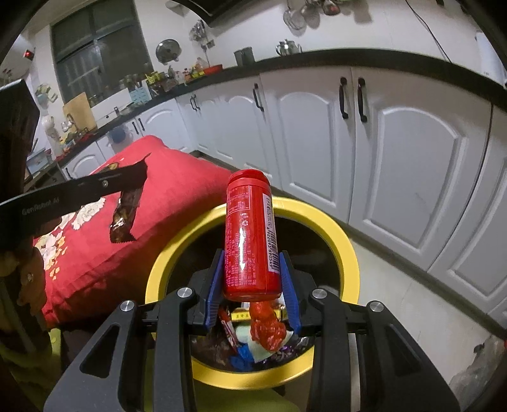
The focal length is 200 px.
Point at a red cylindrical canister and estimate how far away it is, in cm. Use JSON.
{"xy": [252, 265], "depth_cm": 10.2}
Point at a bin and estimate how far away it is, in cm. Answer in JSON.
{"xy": [319, 249], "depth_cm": 25.8}
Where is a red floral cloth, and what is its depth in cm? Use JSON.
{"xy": [92, 273], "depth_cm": 20.5}
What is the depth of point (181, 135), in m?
1.651
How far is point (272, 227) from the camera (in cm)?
12.3
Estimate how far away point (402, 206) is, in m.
0.462
